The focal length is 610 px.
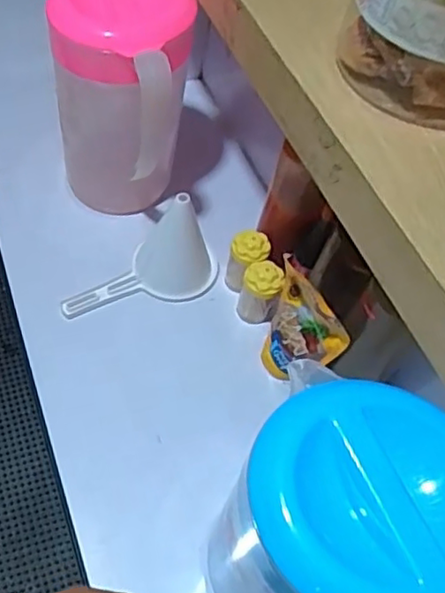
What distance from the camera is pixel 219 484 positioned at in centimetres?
61.8

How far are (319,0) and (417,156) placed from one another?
19.3cm

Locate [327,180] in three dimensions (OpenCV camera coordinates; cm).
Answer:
(7.6, -8.9, 51.0)

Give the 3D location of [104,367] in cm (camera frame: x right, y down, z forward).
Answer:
(-14.0, 8.4, 69.1)

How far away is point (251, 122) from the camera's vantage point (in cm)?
95.0

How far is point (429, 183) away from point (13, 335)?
453 mm

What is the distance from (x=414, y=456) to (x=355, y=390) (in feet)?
0.185

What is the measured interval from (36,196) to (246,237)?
318mm

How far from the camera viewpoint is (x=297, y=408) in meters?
0.412

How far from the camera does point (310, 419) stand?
402 millimetres

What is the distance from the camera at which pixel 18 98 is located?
870mm

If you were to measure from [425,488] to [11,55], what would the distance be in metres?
0.849

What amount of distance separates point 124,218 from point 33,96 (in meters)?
0.247

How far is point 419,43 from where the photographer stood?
45.9 cm

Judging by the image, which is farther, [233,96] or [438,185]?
[233,96]

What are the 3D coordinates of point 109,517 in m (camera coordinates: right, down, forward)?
(-0.117, 0.225, 0.594)

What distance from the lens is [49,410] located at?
65.2 cm

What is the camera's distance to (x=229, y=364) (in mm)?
707

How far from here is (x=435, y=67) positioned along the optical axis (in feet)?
1.578
